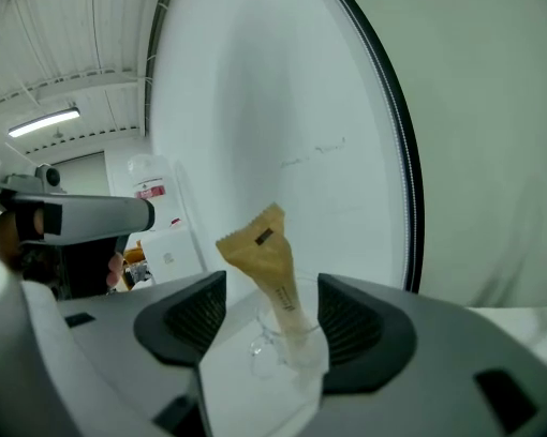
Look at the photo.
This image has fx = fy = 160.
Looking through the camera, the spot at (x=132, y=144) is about 266.3 centimetres away.
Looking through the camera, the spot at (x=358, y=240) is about 18.3 centimetres away.
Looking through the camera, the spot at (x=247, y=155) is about 30.0 centimetres away.
